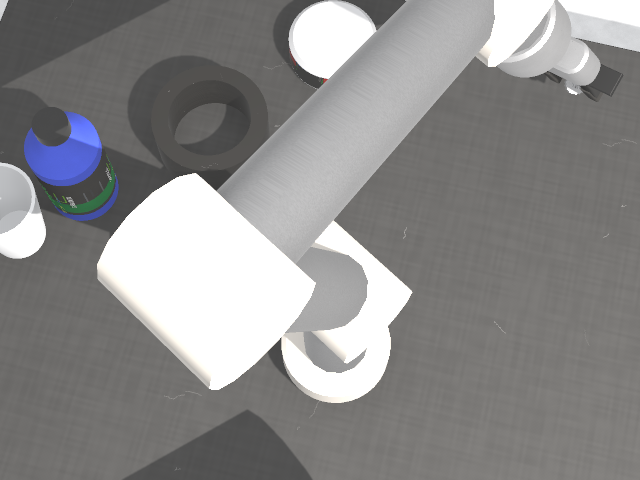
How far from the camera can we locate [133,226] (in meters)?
0.517

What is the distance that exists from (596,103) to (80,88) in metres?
0.499

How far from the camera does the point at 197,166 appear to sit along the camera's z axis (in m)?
1.001

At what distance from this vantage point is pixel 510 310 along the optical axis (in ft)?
3.306

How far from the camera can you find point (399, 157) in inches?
41.60

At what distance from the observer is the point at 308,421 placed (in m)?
0.974

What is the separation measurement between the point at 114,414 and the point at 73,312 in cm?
10.2

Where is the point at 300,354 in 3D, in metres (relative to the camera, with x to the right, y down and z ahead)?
(-0.017, 0.098, 0.958)

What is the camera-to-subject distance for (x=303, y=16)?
1.067m

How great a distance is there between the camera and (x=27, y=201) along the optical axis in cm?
101.1

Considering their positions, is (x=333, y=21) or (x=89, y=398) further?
(x=333, y=21)

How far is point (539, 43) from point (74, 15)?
516 millimetres

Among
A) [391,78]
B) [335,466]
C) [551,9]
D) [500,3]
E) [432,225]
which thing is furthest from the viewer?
[432,225]

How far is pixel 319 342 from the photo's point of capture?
0.869 metres

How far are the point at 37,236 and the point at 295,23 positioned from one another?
0.314 m

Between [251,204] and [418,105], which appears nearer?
[251,204]

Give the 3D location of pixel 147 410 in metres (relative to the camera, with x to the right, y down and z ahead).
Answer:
(-0.151, 0.149, 0.977)
